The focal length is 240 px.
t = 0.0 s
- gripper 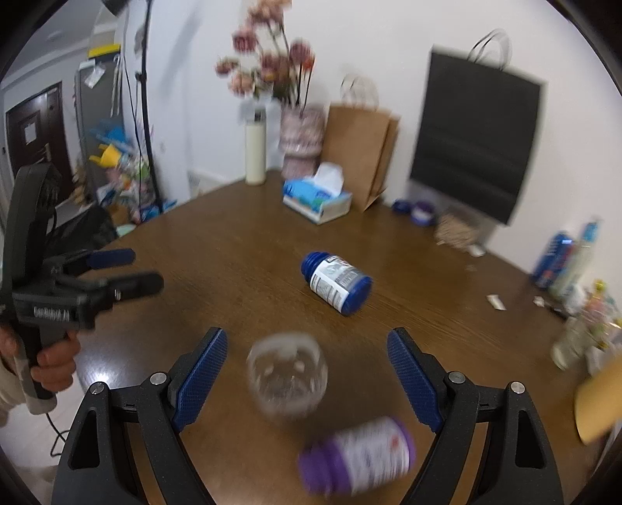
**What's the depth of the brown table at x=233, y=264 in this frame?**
The range from the camera to the brown table at x=233, y=264 is 16.1 in.

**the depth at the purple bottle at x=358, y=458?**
The purple bottle at x=358, y=458 lies at roughly 5.7 in from the camera.

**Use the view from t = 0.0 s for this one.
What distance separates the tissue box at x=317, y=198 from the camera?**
The distance from the camera to the tissue box at x=317, y=198 is 20.0 in.

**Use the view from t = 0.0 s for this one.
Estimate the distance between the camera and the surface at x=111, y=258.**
The image puts the surface at x=111, y=258 at a depth of 7.7 in.

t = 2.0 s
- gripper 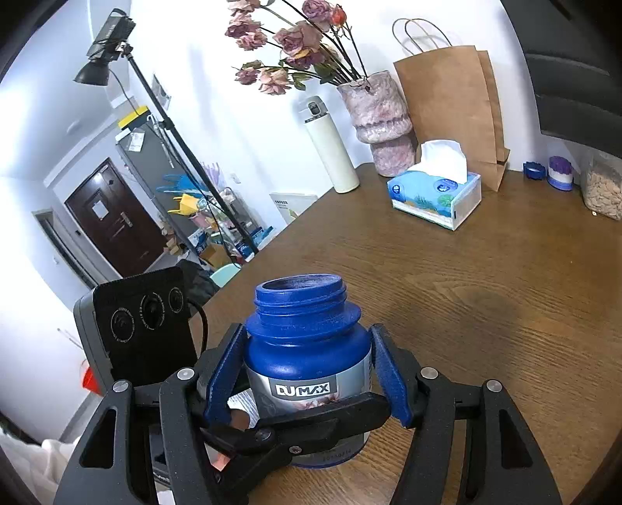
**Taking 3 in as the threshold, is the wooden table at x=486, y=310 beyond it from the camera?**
yes

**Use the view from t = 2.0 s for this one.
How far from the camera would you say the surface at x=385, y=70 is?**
The distance between the lens and the surface at x=385, y=70 is 14.4 in.

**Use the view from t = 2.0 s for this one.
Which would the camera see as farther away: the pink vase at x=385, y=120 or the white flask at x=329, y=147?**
As for the pink vase at x=385, y=120 and the white flask at x=329, y=147, the farther away is the white flask.

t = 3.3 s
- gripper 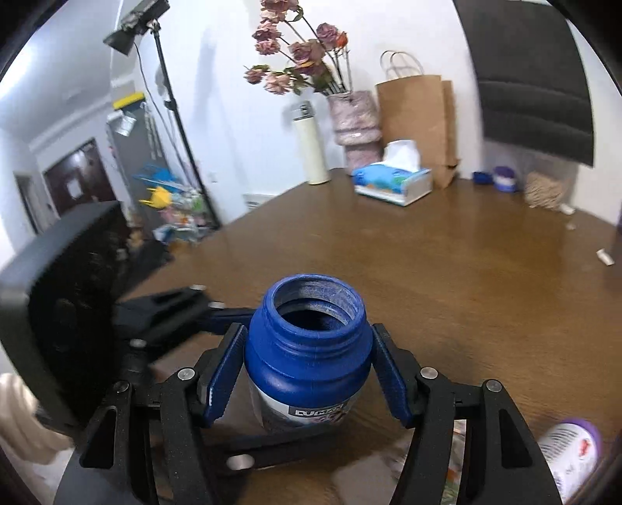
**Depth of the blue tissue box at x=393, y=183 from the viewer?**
The scene depth at the blue tissue box at x=393, y=183 is 16.0 in.

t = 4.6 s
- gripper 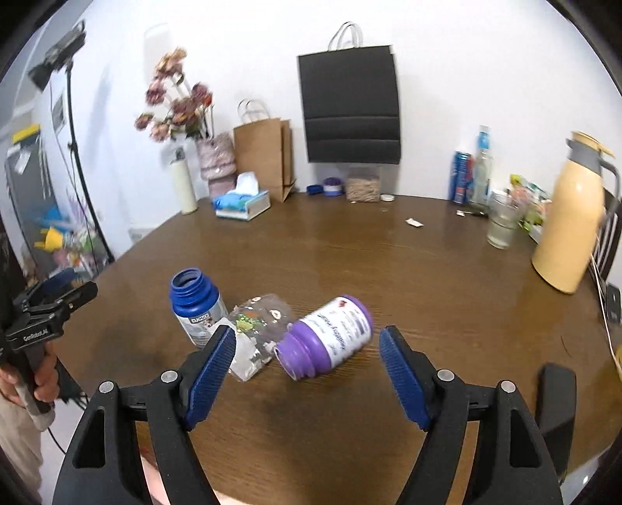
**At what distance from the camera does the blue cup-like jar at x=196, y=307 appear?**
From where the picture was taken, the blue cup-like jar at x=196, y=307 is about 9.8 in away.

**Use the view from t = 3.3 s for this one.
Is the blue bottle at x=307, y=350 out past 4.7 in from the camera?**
no

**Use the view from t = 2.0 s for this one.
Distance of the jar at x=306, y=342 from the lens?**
The jar at x=306, y=342 appears at a camera distance of 3.5 in.

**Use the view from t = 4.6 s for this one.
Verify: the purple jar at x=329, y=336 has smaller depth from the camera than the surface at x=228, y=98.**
yes

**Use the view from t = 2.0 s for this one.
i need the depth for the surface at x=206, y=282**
The surface at x=206, y=282 is at a depth of 41.9 in.

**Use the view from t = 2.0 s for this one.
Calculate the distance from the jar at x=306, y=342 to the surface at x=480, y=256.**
Measured in 3D, the distance from the jar at x=306, y=342 to the surface at x=480, y=256 is 11.2 in.

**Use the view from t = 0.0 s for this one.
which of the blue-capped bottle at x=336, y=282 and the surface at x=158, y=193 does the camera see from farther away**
Of the blue-capped bottle at x=336, y=282 and the surface at x=158, y=193, the one farther from the camera is the surface at x=158, y=193.

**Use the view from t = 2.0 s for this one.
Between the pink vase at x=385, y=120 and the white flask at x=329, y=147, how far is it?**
Between the white flask at x=329, y=147 and the pink vase at x=385, y=120, the distance is 5.5 in.

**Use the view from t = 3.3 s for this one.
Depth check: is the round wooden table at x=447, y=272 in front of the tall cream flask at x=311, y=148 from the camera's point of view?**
yes

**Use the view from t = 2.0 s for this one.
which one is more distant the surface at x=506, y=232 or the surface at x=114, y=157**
Of the pair the surface at x=506, y=232 and the surface at x=114, y=157, the one farther out is the surface at x=114, y=157.

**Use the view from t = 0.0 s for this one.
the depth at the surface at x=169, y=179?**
Relative to the camera, the surface at x=169, y=179 sits at a depth of 58.8 in.

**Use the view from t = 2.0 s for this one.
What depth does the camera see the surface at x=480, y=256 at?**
The distance from the camera to the surface at x=480, y=256 is 10.1 in.

